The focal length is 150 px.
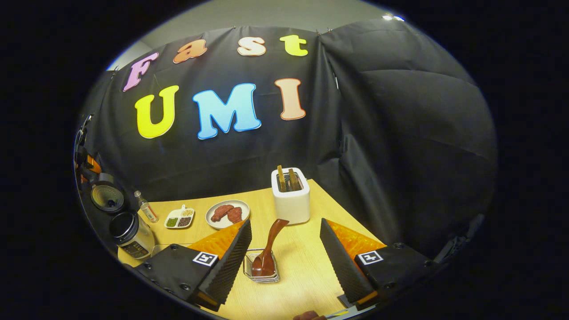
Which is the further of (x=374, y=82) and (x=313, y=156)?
(x=313, y=156)

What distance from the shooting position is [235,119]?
0.727 metres

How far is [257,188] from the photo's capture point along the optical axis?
0.877m

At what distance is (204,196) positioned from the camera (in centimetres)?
75.8

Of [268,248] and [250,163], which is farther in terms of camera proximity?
[250,163]

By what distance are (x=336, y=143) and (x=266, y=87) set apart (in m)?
0.625

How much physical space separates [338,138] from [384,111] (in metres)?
0.404

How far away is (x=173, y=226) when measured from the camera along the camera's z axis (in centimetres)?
43.8

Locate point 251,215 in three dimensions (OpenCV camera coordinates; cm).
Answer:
(-14.6, 25.6, 56.8)

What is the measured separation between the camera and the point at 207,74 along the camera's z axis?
580 mm

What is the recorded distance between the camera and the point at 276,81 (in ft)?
2.467

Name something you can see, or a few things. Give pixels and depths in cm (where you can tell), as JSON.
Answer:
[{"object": "chopstick holder", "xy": [262, 273]}, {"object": "bench", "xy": [302, 276]}, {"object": "wooden spoon", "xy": [268, 249], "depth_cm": 26.6}]

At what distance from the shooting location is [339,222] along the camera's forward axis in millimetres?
464

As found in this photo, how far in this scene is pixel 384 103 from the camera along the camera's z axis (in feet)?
1.894

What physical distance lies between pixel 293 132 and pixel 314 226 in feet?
2.087

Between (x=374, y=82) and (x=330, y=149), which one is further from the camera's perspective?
(x=330, y=149)

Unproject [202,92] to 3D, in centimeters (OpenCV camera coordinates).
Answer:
(-46.7, -45.2, 60.7)

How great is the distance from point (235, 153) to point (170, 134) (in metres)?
0.424
